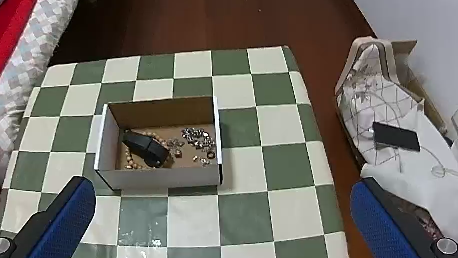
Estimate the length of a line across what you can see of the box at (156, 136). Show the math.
Physical size ~ 13.7 cm
Endpoints: (154, 100), (160, 188)
Size in pixels = sqrt((160 - 154)**2 + (188 - 100)**2) = 88 px
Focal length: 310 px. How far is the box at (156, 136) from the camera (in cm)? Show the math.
Depth = focal length * physical size / size in pixels = 310 * 13.7 / 88 = 48.3 cm
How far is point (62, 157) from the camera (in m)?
0.482
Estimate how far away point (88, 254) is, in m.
0.377
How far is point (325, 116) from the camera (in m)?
1.060
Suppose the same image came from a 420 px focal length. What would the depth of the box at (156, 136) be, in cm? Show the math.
Depth = focal length * physical size / size in pixels = 420 * 13.7 / 88 = 65.4 cm
